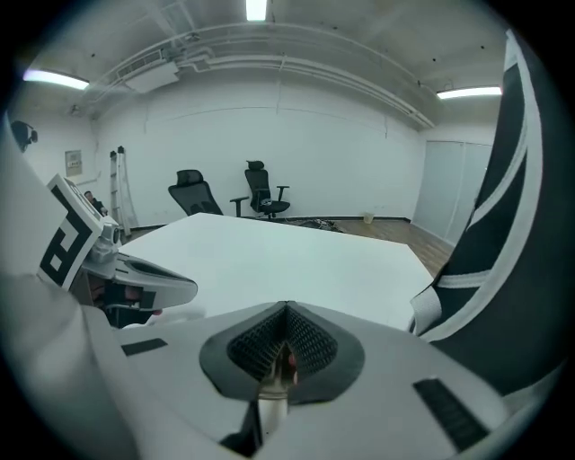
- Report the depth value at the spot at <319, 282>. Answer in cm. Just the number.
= 24.1
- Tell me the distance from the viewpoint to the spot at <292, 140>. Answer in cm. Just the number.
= 217.3
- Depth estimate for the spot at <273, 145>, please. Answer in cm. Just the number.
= 215.2
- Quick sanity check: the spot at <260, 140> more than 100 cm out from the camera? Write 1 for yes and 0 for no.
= 1
